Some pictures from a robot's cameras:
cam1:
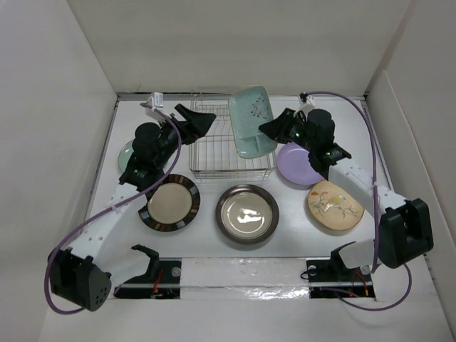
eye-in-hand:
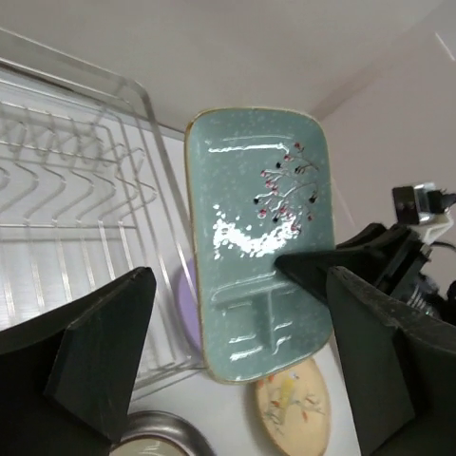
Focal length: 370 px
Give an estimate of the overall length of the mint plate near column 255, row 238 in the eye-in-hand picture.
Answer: Roughly 21.6 centimetres.
